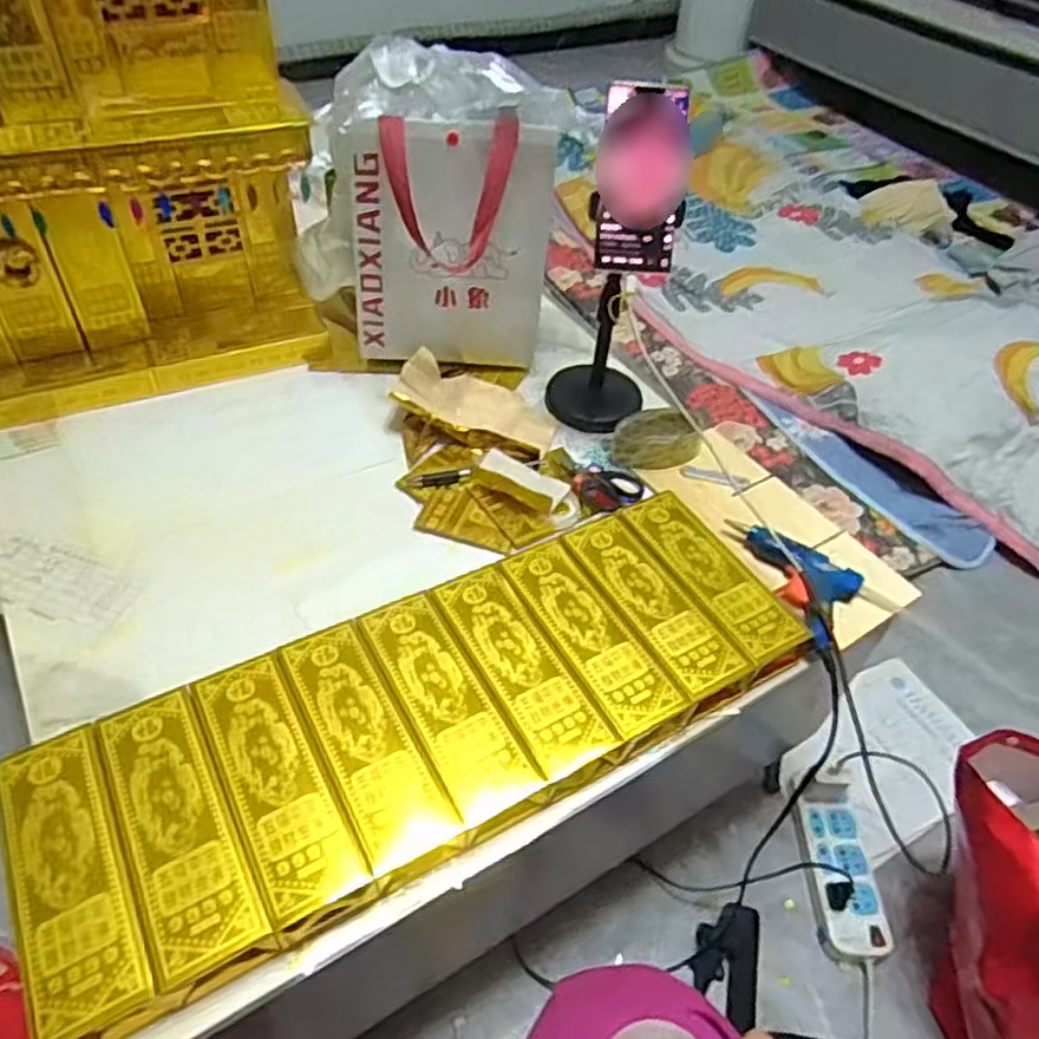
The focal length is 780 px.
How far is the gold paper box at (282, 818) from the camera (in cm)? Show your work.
Endpoints: (234, 666), (327, 917)
Real span ≈ 18.9 cm
Span in pixels = sqrt((327 - 234)^2 + (917 - 666)^2) = 268 px
Depth = focal length * real span / span in pixels = 780 * 18.9 / 268 = 55.0 cm
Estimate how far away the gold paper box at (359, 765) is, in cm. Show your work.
Endpoints: (322, 632), (421, 858)
Real span ≈ 18.3 cm
Span in pixels = sqrt((421 - 322)^2 + (858 - 632)^2) = 247 px
Depth = focal length * real span / span in pixels = 780 * 18.3 / 247 = 57.8 cm
